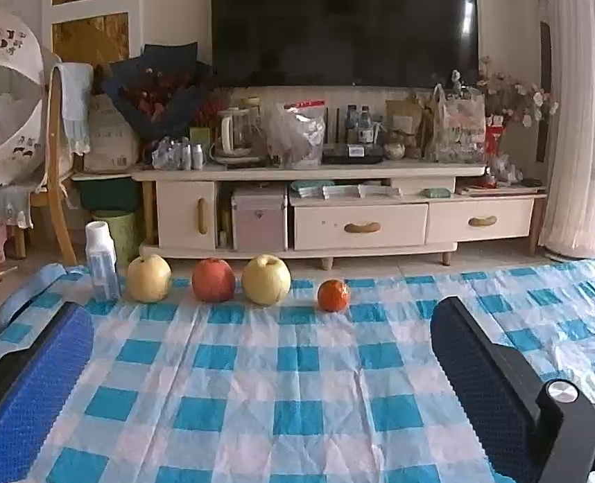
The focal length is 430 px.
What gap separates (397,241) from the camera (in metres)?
1.738

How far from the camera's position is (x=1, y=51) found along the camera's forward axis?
1.117 m

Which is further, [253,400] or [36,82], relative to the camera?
[36,82]

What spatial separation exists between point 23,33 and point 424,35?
1679mm

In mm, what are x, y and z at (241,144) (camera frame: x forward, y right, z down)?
(1661, -221, -385)

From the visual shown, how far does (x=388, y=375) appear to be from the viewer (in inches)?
20.63

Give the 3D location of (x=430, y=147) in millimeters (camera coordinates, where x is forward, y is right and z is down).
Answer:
(1716, 569, -382)

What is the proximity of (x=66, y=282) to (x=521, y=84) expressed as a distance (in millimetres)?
1998

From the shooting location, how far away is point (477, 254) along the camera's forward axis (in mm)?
1843

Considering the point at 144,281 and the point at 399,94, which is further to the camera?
the point at 399,94

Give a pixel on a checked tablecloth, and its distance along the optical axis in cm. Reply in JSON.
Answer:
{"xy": [297, 420], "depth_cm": 45.4}

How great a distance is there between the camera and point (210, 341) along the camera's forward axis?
597 mm

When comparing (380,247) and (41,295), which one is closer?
(41,295)

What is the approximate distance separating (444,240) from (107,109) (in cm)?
156.2

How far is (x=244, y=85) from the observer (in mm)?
1744

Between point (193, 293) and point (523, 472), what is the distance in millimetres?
698

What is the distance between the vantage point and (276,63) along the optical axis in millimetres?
1714

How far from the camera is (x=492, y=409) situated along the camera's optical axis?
8.2 centimetres
